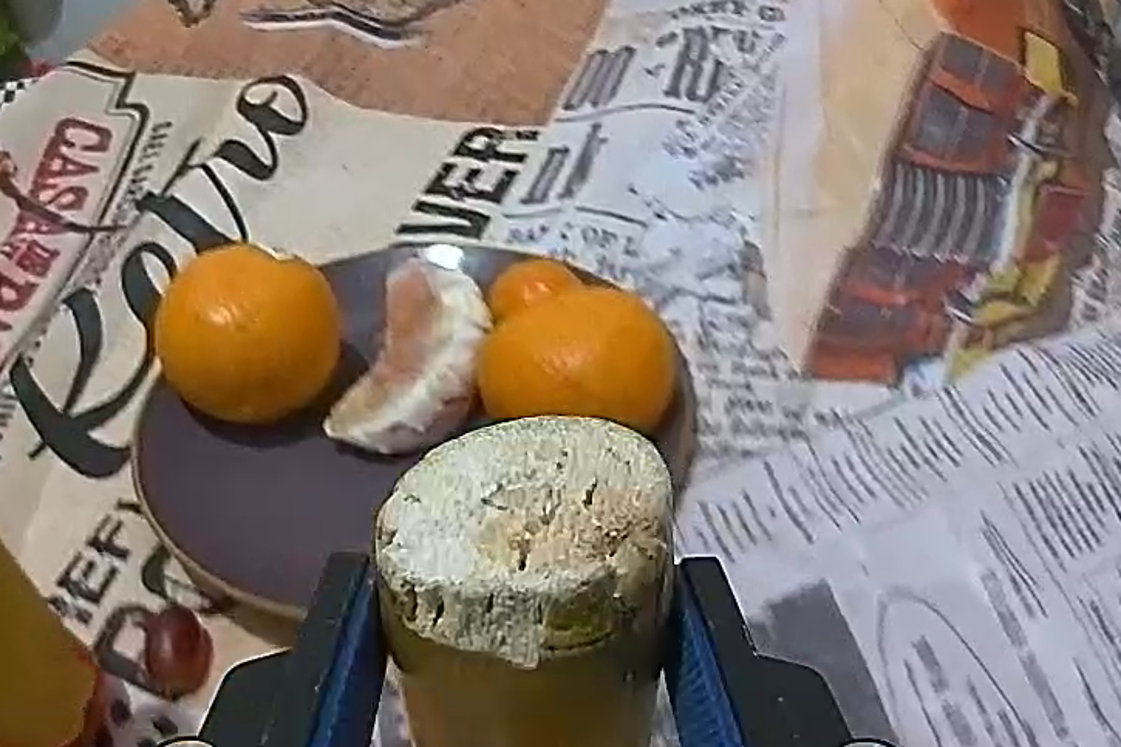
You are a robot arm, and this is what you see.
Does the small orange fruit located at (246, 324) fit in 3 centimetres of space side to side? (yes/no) no
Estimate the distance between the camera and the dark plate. 31.2 centimetres
